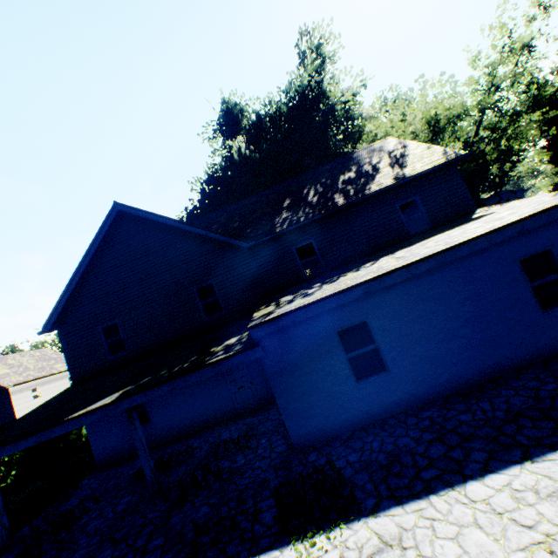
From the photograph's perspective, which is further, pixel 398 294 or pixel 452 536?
pixel 398 294

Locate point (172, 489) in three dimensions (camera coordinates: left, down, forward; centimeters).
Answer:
(304, 598, 793)

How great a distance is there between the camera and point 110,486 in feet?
32.7

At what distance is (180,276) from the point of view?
13.2 meters

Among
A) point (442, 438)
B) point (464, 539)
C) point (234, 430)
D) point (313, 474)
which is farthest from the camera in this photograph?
point (234, 430)

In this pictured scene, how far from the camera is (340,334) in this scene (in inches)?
303

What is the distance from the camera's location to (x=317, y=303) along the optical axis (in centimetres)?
752

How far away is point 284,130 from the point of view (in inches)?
1152

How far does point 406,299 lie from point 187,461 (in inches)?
348

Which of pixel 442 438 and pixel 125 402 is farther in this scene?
pixel 125 402

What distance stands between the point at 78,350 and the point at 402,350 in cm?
1435

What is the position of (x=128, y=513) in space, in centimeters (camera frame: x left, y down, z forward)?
(406, 635, 754)

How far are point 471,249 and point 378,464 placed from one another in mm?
5639

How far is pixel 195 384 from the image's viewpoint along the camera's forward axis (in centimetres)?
1273

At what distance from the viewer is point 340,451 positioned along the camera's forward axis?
6508 mm

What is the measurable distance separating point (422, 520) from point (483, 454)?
1.67 metres

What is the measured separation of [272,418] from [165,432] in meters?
5.72

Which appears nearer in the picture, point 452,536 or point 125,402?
point 452,536

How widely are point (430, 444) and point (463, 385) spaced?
7.67 ft

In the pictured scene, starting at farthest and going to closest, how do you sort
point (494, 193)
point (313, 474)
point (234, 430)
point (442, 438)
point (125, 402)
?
point (494, 193), point (234, 430), point (125, 402), point (313, 474), point (442, 438)

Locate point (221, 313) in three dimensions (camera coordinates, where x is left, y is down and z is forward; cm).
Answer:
(264, 159, 1290)

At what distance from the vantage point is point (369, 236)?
1255cm

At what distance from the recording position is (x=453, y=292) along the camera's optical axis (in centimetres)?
727
